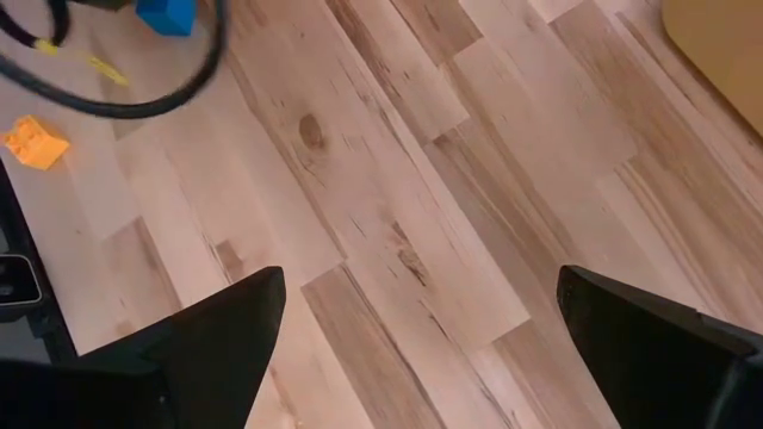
Left/right direction to push the blue block near (168, 23) to the small yellow block near (38, 144): left.
Toward the blue block near (168, 23), the small yellow block near (38, 144) must move in the image in this vertical direction: up.
